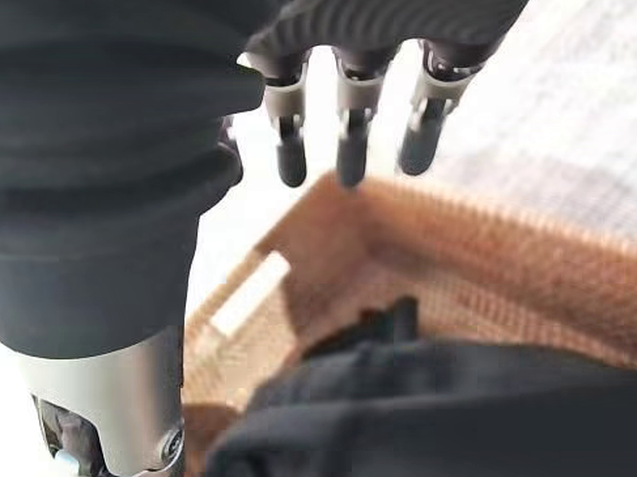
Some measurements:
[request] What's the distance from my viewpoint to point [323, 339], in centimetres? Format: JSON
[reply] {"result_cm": 37.5}
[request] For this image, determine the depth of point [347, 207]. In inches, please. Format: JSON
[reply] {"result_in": 15.4}
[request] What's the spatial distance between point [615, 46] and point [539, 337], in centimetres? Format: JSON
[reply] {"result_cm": 50.9}
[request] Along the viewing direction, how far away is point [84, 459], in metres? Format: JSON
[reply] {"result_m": 0.063}
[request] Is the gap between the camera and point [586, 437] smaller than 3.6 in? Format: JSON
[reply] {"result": false}
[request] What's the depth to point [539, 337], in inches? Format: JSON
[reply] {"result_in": 12.4}
